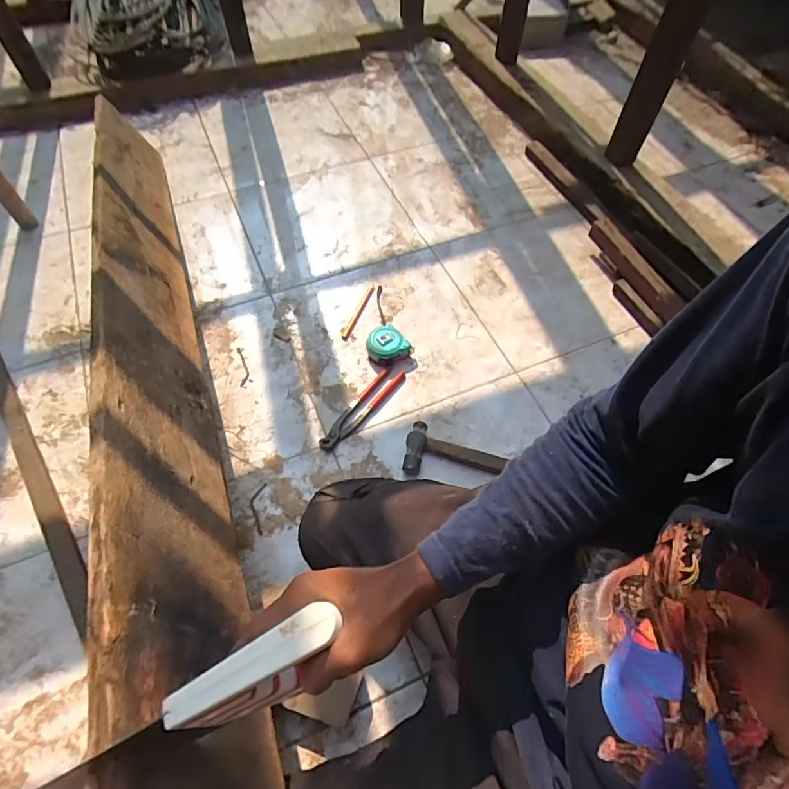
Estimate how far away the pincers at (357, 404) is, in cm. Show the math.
Opposite edges: (321, 450), (402, 370)
True size ≈ 21.4 cm
Size in the image = √((402 - 321)² + (450 - 370)²) = 114 px
Focal length ≈ 460 px
Distance from the camera = focal length · true size / size in the image = 460 · 21.4 / 114 = 86.4 cm
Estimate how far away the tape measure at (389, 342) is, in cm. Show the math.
Opposite edges: (366, 346), (412, 346)
True size ≈ 9.4 cm
Size in the image = 412 - 366 = 46 px
Distance from the camera = focal length · true size / size in the image = 460 · 9.4 / 46 = 94.0 cm
